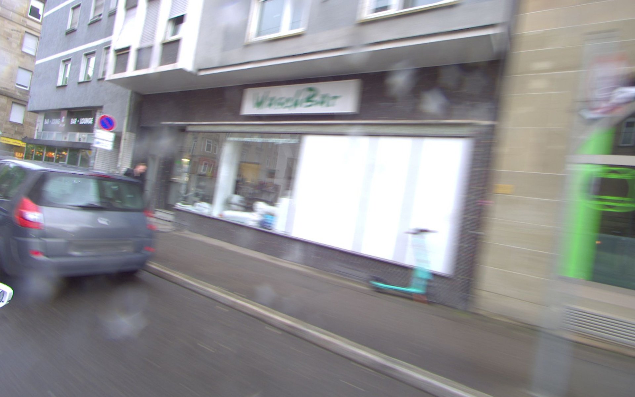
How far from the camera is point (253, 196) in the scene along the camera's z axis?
1138 centimetres

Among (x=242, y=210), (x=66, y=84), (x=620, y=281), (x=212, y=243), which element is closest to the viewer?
(x=620, y=281)

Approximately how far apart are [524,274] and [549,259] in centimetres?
41

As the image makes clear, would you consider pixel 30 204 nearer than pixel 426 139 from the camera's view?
Yes

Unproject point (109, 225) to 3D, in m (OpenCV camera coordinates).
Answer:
(-2.73, 0.23, 4.25)

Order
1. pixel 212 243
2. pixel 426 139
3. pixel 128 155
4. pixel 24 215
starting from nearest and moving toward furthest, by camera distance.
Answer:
pixel 24 215
pixel 426 139
pixel 212 243
pixel 128 155

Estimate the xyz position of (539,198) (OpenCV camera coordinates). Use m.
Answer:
(3.40, -0.13, 5.03)

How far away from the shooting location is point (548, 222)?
4.94 metres

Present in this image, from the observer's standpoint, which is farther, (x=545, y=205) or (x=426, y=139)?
(x=426, y=139)

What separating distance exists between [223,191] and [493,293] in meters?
7.22

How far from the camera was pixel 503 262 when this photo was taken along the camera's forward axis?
5228 millimetres

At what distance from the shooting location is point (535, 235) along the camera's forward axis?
502 cm

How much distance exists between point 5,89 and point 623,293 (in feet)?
140

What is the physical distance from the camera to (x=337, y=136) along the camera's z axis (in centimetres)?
716

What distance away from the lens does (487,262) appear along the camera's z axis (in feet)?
17.5

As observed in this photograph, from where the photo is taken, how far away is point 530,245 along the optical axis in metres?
5.05

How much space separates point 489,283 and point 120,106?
14002mm

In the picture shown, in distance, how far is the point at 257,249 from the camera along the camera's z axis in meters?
8.18

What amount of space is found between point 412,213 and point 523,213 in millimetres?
1751

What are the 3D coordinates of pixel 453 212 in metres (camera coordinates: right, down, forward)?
(2.36, 0.09, 5.72)

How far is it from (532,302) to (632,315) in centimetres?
111

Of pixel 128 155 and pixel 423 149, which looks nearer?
pixel 423 149

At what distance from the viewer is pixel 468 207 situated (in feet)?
18.2
